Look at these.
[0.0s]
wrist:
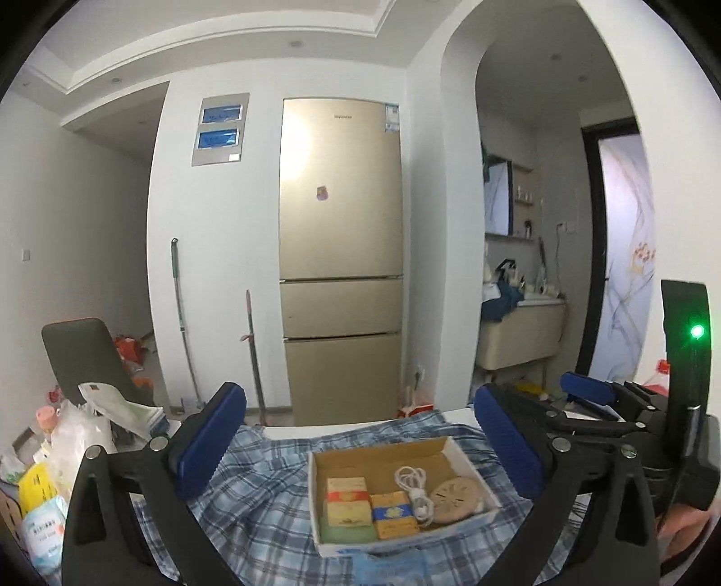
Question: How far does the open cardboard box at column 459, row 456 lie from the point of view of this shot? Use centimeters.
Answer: 38.4 cm

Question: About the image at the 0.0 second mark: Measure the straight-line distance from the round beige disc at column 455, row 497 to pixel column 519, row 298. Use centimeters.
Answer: 140.1 cm

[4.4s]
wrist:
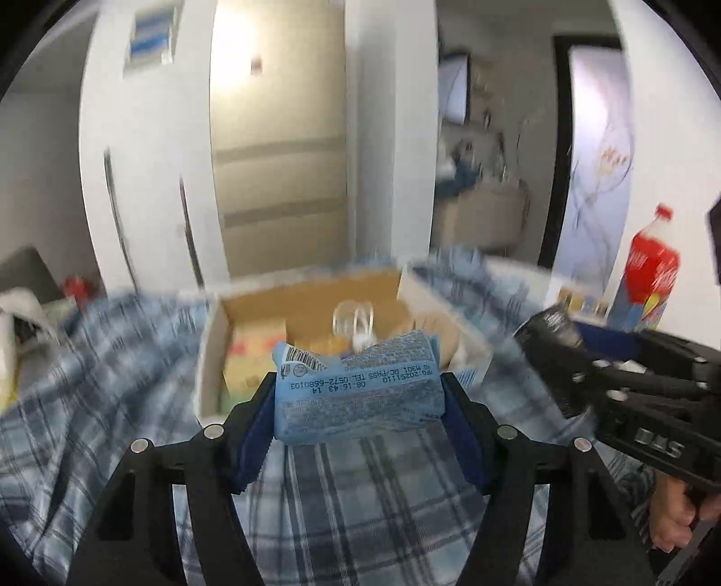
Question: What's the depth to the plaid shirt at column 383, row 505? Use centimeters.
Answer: 14.5 cm

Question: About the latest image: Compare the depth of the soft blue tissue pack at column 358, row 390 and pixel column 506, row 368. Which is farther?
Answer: pixel column 506, row 368

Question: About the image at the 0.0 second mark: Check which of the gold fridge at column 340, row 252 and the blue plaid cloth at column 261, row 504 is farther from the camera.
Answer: the gold fridge

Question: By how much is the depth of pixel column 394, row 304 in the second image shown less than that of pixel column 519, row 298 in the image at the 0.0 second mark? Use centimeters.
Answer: 105.7 cm

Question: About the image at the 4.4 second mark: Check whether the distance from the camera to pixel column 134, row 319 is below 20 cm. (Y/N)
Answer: N

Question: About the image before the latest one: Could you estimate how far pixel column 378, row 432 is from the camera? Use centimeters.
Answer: 50.9 cm

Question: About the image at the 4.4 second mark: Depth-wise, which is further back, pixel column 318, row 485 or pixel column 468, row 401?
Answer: pixel column 318, row 485

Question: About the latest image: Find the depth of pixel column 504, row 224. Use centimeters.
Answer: 154.9 cm

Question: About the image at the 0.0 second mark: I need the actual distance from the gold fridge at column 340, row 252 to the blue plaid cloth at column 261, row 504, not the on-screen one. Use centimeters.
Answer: 95.7 cm

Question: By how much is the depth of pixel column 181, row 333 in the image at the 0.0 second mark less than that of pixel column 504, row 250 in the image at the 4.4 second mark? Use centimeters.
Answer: 52.4 cm

